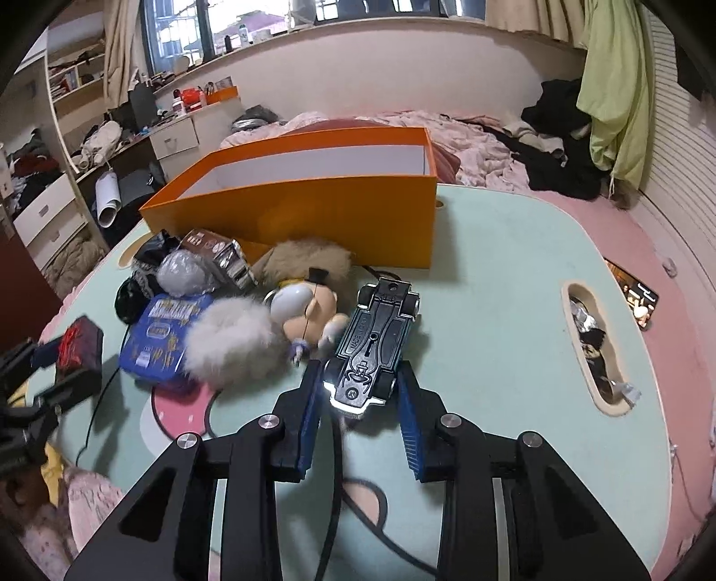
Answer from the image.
Find the depth of the small toy car. Approximately 11.3 centimeters
Does this frame include the little round-headed doll? True or false? True
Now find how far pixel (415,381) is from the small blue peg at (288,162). Small blue peg not visible
